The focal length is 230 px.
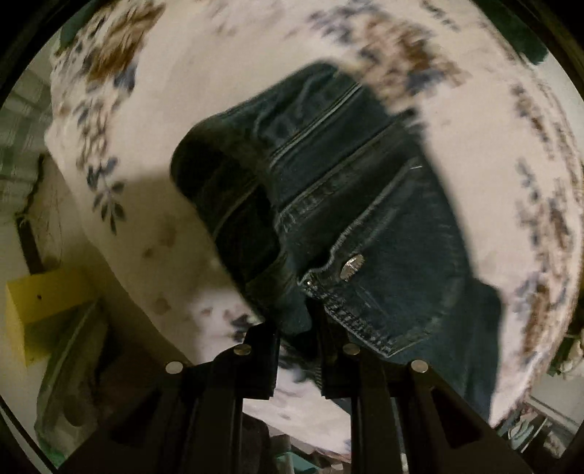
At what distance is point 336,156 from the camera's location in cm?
14.5

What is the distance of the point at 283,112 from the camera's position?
0.137 meters

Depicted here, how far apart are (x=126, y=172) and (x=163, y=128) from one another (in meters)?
0.051

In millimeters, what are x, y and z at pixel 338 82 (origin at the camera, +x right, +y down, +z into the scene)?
(36, -134, 143)

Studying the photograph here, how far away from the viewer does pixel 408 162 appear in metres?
0.154

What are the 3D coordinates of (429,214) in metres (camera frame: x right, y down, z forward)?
(0.113, -0.027, 0.160)

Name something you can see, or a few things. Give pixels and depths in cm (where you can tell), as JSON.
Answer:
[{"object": "yellow block", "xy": [40, 303]}, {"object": "floral bedspread", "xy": [175, 95], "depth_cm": 14.3}]

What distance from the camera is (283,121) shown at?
0.447 ft

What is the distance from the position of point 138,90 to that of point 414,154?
0.884 ft

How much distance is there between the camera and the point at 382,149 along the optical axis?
0.150m

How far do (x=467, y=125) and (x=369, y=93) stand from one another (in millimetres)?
132

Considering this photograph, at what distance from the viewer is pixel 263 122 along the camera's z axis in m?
0.134

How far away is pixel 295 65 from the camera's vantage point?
0.493ft

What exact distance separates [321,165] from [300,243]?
5.5 cm

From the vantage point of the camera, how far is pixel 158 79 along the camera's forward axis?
0.139 m
